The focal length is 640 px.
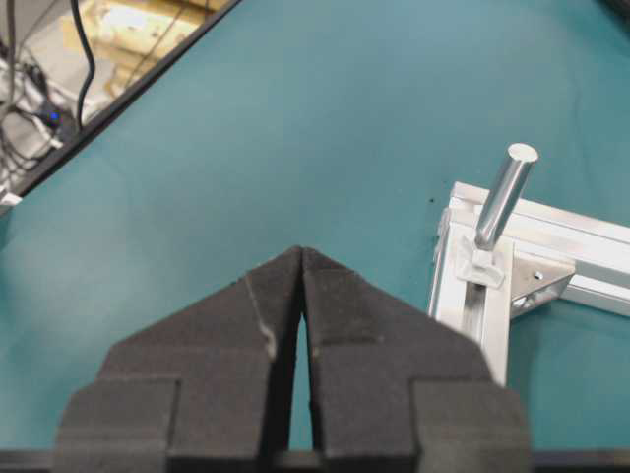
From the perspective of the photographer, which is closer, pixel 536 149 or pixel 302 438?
pixel 302 438

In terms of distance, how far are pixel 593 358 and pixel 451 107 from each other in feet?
0.609

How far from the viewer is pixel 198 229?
1.020ft

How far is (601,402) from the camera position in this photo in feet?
0.928

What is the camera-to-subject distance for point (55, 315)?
0.268 metres

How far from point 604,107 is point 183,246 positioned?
1.021 feet

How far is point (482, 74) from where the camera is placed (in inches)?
17.57

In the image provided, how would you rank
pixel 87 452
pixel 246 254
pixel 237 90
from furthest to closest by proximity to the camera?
pixel 237 90 → pixel 246 254 → pixel 87 452

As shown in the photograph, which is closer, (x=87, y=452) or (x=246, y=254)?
(x=87, y=452)

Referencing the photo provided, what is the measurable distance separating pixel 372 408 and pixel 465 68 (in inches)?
16.24

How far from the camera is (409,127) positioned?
15.40 inches

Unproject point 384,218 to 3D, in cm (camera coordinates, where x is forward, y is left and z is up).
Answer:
(33.5, -3.8, 1.4)

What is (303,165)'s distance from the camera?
35.4 centimetres

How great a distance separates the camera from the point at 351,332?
9.1 cm

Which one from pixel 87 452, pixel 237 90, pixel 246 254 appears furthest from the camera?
pixel 237 90

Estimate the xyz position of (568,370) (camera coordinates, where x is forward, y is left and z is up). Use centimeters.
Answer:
(29.2, -11.7, -5.7)

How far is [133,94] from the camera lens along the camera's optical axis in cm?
37.3

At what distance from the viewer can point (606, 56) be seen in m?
0.490

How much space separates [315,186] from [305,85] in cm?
9.5

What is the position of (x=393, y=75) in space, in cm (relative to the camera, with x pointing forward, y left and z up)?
(42.9, -5.5, 11.4)

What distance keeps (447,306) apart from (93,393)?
0.205 metres

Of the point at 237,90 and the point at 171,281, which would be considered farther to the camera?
the point at 237,90
